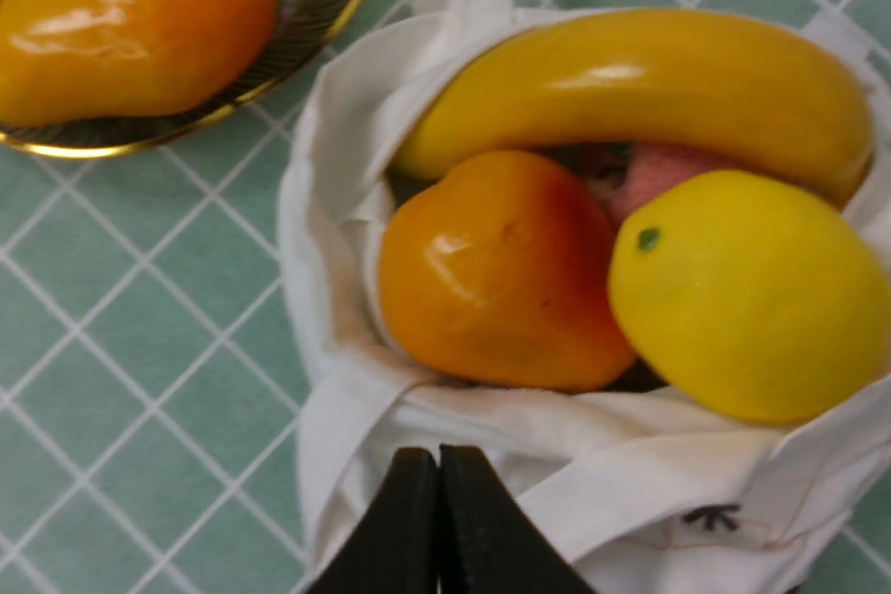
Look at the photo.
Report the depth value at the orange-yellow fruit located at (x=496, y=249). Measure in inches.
9.3

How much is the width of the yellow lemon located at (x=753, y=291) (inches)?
3.1

